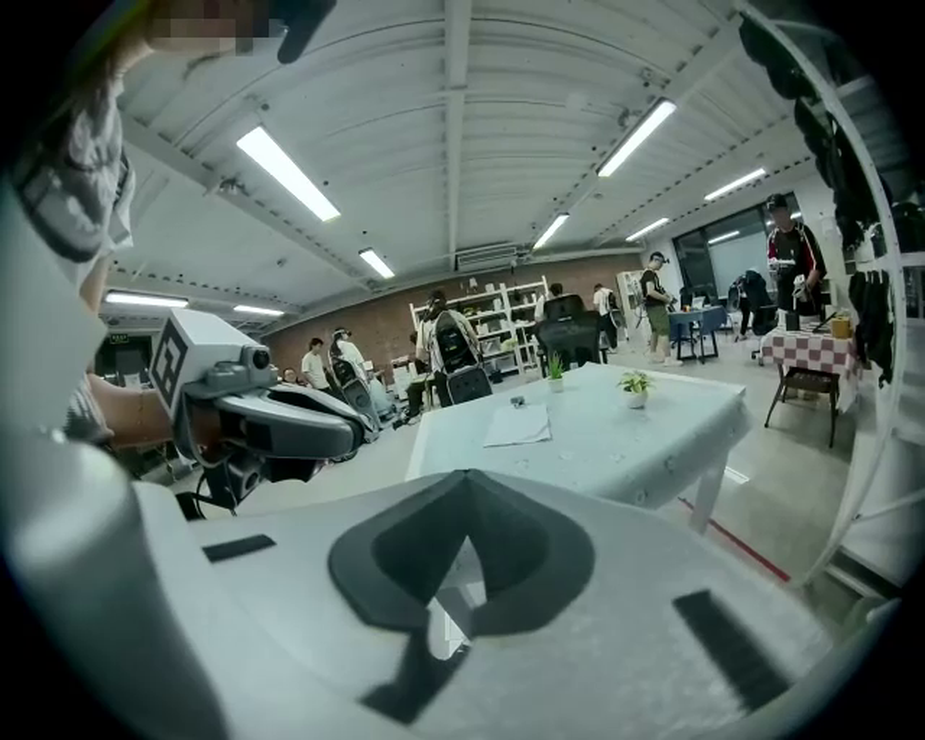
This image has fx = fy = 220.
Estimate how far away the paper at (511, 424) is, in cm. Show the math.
Real span ≈ 15.2 cm
Endpoints: (488, 427), (547, 421)
Span in pixels = √((547 - 488)² + (427 - 421)²) = 59 px
Depth = focal length · real span / span in pixels = 220 · 15.2 / 59 = 56.7 cm
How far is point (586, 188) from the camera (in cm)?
242.6
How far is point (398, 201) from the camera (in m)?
2.335
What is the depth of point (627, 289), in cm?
478.3
